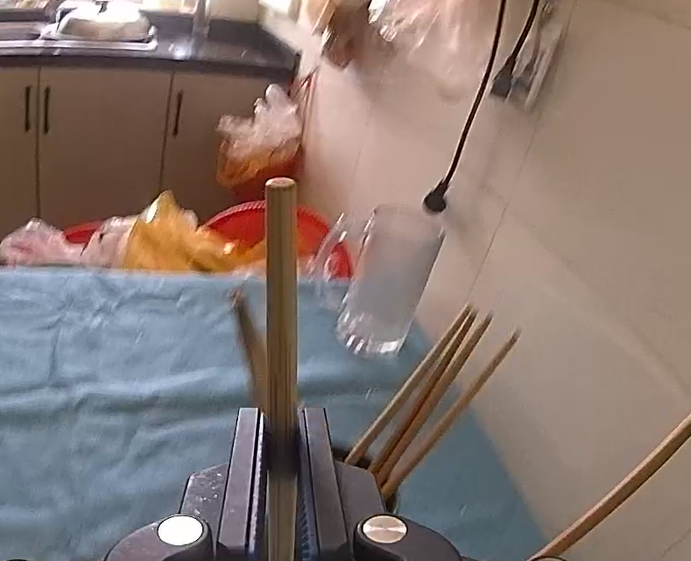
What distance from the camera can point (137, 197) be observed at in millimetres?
1471

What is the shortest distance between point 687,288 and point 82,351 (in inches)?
23.12

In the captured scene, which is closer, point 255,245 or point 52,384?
point 52,384

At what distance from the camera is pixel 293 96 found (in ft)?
4.64

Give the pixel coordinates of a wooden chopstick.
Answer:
(280,298)

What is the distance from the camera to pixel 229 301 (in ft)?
1.99

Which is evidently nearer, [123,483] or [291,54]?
[123,483]

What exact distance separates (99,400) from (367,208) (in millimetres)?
711

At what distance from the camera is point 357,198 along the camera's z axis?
1085mm

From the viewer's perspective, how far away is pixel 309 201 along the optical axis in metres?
1.32

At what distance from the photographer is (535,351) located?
632mm

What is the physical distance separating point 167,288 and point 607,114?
536mm

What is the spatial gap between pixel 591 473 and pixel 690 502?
137 mm

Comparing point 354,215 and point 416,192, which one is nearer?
point 416,192

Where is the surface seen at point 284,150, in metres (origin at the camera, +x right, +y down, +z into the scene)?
(-0.149, -0.323, 1.311)

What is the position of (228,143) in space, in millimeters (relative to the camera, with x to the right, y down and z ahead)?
(-293, -348, 1314)

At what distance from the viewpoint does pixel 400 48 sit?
0.69m

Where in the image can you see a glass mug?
(388, 280)

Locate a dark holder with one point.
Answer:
(391, 498)

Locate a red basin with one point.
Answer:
[246,222]

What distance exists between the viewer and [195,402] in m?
0.47
